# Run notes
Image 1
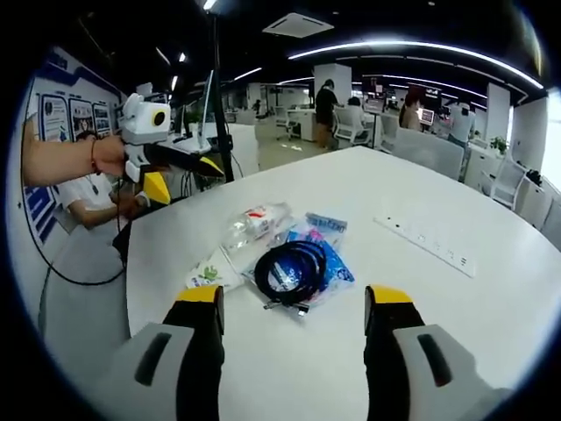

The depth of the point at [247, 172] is 2.231 m.
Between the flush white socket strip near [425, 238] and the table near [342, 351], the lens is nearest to the table.
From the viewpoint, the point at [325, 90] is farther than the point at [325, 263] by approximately 2.767 m.
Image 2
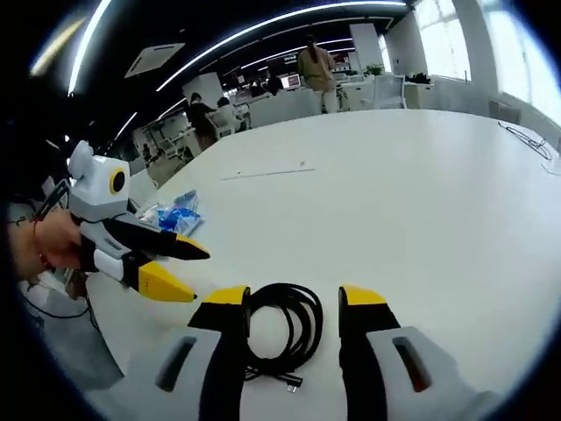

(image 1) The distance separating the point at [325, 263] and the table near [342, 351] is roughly 0.138 m.
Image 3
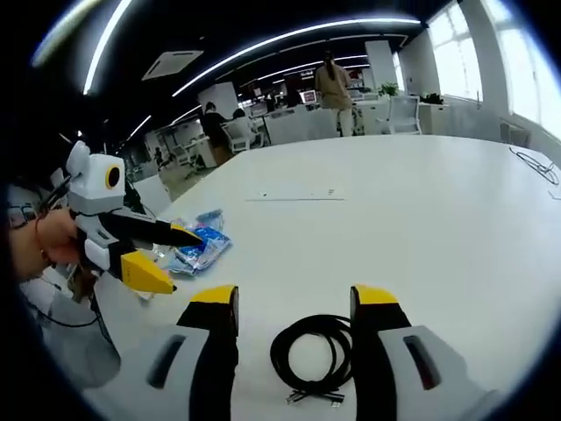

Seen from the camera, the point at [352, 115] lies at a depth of 2.529 m.
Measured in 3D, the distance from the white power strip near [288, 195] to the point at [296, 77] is 3.235 m.
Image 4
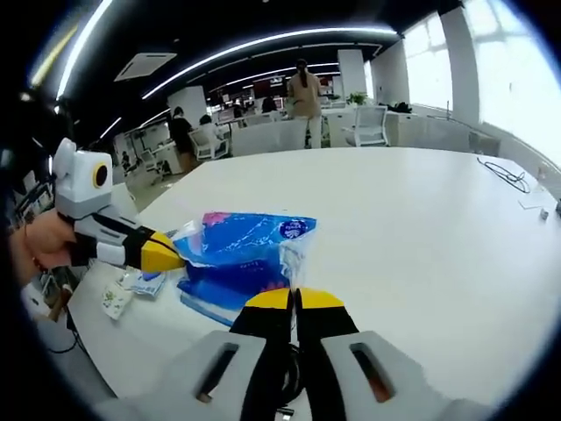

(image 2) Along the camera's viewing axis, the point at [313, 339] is 0.153 m out.
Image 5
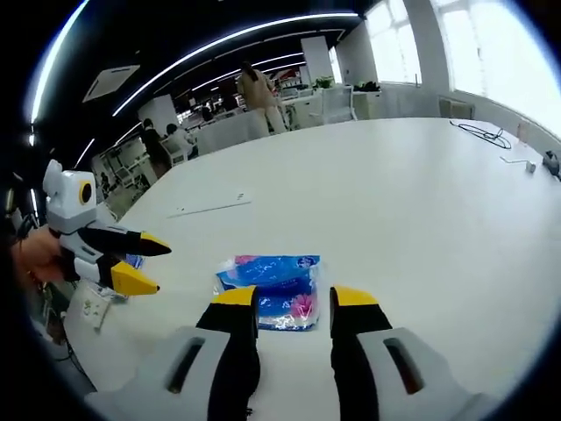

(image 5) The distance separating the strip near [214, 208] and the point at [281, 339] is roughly 0.359 m.
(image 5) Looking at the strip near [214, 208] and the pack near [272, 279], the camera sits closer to the pack.
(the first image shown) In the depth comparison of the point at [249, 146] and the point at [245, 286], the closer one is the point at [245, 286].
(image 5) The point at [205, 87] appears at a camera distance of 4.290 m.
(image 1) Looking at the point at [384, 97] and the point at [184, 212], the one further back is the point at [384, 97].
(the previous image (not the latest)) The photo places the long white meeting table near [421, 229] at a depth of 0.345 m.
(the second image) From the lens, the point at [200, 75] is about 4.330 m away.
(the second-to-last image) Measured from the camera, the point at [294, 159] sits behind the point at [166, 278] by 0.514 m.
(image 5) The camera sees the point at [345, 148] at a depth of 0.569 m.
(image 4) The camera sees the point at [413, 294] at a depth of 0.229 m.
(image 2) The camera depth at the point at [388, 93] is 1.731 m.
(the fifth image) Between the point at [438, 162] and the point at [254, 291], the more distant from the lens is the point at [438, 162].
